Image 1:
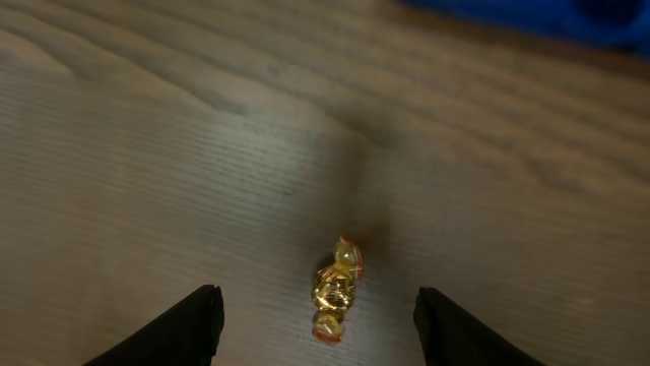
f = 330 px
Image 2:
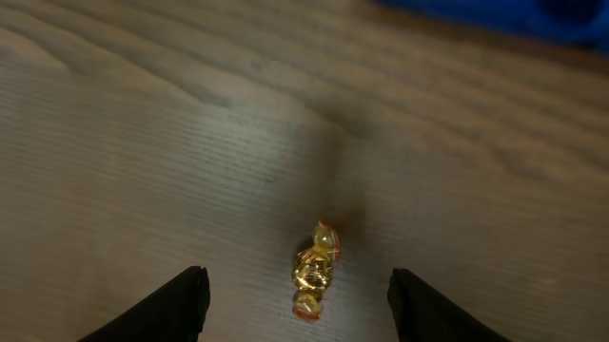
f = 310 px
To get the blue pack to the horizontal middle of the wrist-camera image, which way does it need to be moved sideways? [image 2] Left.
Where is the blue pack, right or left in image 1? Right.
